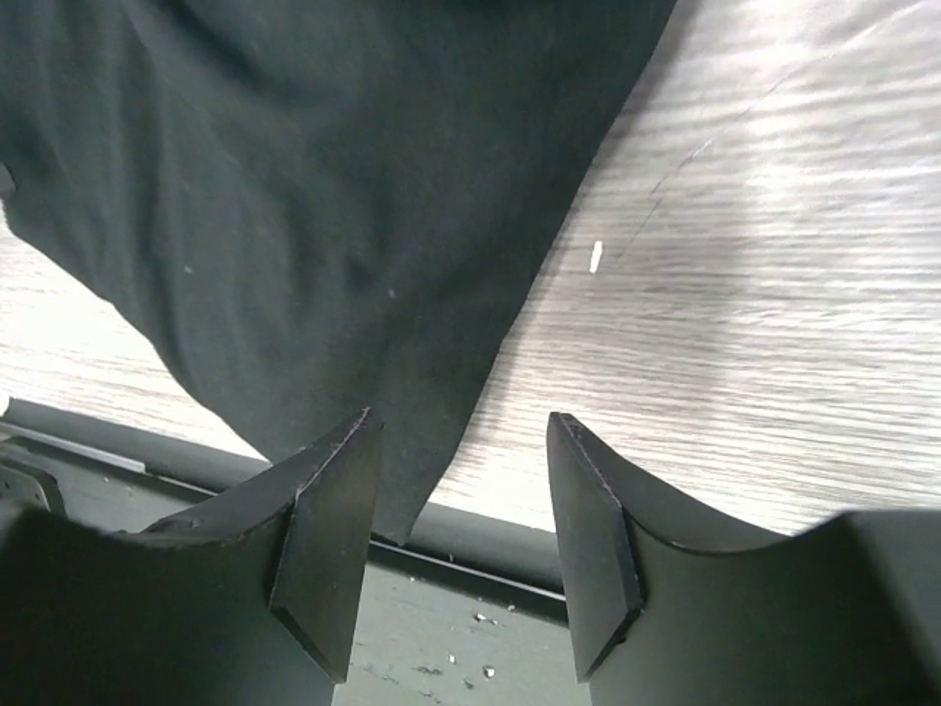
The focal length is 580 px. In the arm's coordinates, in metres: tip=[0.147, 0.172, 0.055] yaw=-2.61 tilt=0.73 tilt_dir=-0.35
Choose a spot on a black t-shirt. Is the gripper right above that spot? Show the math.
Black t-shirt: pixel (187, 138)
Going straight down, the gripper lands at: (530, 371)
Error right in the image ≈ -0.120 m
Error up in the image ≈ 0.070 m
Image right, in the arm's axes = (cos(yaw), sin(yaw)) = (cos(-2.61), sin(-2.61)) = (-0.862, -0.507)
Image up, in the arm's axes = (-sin(yaw), cos(yaw)) = (0.507, -0.862)
Move = error right · image right + error up · image up = -0.120 · (-0.862, -0.507) + 0.070 · (0.507, -0.862) = (0.139, 0.000) m
New position = tip + move = (0.147, 0.172) + (0.139, 0.000) = (0.286, 0.172) m
Distance to move = √(0.139² + 0.000²) = 0.139 m
Lined up (within 0.02 m)? 0.139 ≥ 0.02, so no
